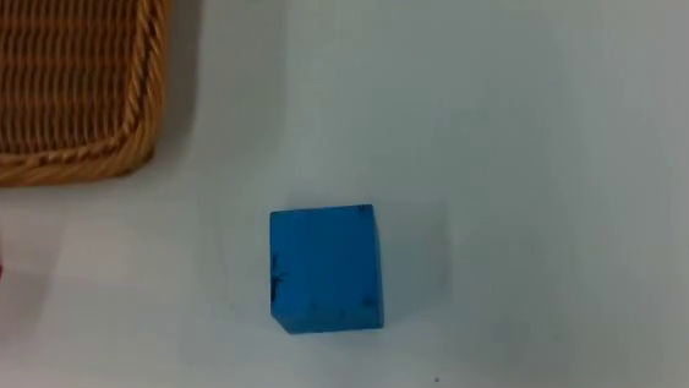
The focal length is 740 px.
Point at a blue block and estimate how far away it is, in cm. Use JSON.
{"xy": [322, 249], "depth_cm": 34.5}
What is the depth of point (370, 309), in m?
0.339
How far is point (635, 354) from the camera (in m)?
0.371
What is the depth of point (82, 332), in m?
0.389
